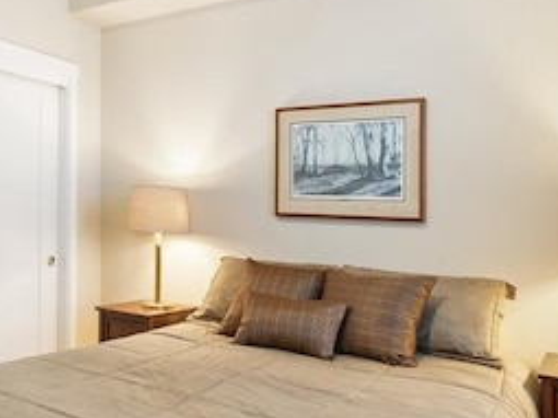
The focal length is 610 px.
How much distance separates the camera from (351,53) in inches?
133

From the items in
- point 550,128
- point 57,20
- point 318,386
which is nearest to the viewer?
point 318,386

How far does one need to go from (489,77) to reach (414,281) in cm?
104

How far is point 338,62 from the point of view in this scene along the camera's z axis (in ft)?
11.2

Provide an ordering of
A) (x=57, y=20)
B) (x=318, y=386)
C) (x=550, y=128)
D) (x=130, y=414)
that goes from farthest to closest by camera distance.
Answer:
(x=57, y=20), (x=550, y=128), (x=318, y=386), (x=130, y=414)

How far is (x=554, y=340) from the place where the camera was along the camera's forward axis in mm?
2958

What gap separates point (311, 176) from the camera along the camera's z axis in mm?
3434

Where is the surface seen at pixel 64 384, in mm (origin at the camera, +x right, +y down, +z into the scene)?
(-687, 563, 1838)

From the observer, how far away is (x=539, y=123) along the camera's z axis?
9.94 feet

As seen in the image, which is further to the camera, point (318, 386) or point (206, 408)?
point (318, 386)

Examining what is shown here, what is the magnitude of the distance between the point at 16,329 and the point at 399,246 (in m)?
2.28

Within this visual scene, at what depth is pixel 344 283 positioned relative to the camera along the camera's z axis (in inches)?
111

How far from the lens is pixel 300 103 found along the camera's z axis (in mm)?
3479

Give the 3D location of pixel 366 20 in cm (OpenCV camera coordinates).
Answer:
(40, -96, 334)

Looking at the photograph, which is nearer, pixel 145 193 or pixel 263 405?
pixel 263 405

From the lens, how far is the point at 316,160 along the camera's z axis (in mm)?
3419

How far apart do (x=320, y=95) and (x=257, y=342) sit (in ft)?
4.75

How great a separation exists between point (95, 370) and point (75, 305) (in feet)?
6.45

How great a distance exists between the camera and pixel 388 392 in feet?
6.92

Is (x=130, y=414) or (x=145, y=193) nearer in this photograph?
(x=130, y=414)

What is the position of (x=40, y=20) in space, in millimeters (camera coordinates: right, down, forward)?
(-1486, -1175, 3591)

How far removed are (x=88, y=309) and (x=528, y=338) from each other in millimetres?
2560

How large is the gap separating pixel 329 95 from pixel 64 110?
1.71 m
